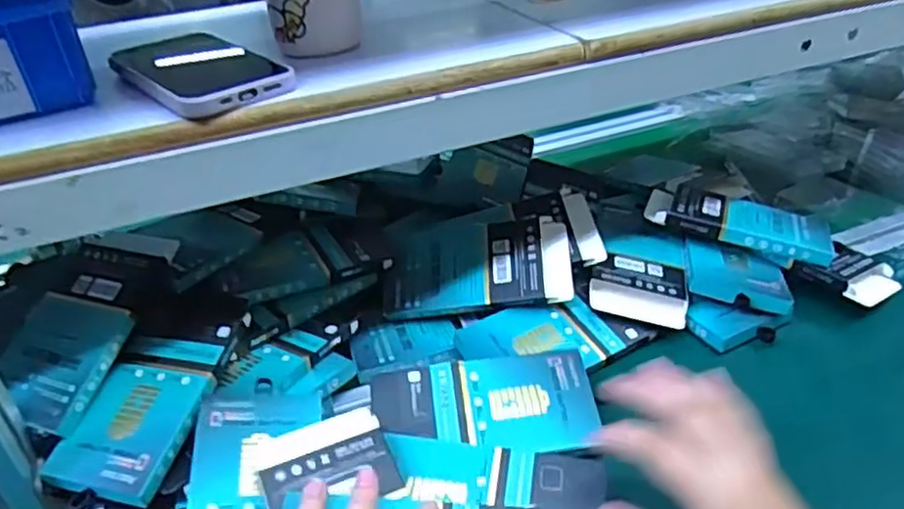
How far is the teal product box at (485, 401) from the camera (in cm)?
47.3
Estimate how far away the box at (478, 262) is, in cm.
57.1
